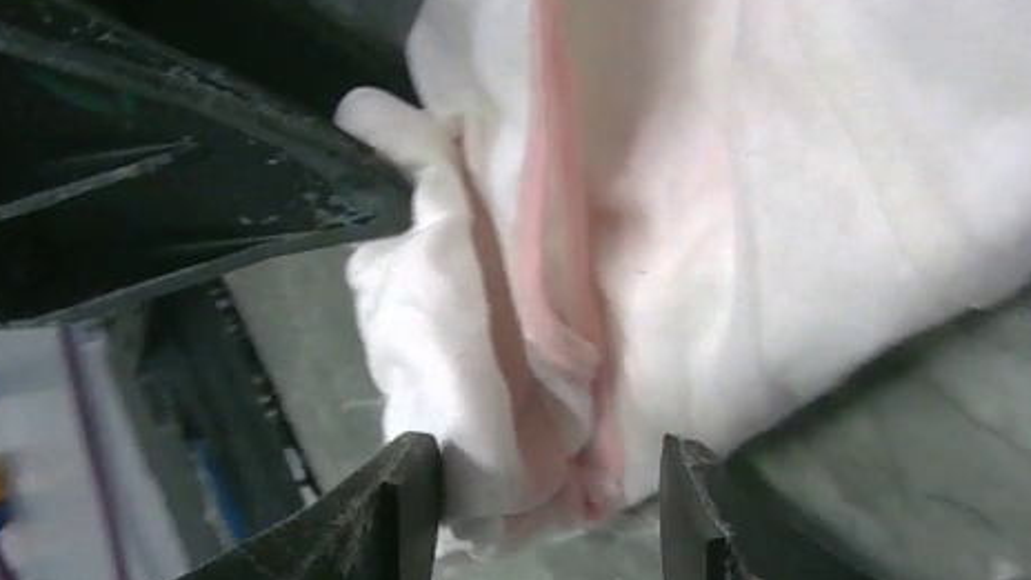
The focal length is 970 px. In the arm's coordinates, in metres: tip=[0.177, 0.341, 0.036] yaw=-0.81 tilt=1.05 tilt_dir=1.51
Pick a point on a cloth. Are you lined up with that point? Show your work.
Cloth: pixel (816, 65)
Spot straight below the gripper: (620, 441)
Offset right in the picture ≈ 0.039 m
Offset up in the picture ≈ 0.057 m
Picture right, in the arm's axes = (cos(yaw), sin(yaw)) = (cos(-0.81), sin(-0.81)) = (0.689, -0.724)
Picture up, in the arm's axes = (-sin(yaw), cos(yaw)) = (0.724, 0.689)
Move = offset right × picture right + offset up × picture up = 0.039 × (0.689, -0.724) + 0.057 × (0.724, 0.689) = (0.068, 0.011) m
New position = tip + move = (0.177, 0.341) + (0.068, 0.011) = (0.245, 0.352) m
Length of the move = √(0.068² + 0.011²) = 0.069 m
Lined up (within 0.02 m)? 0.069 ≥ 0.02, so no
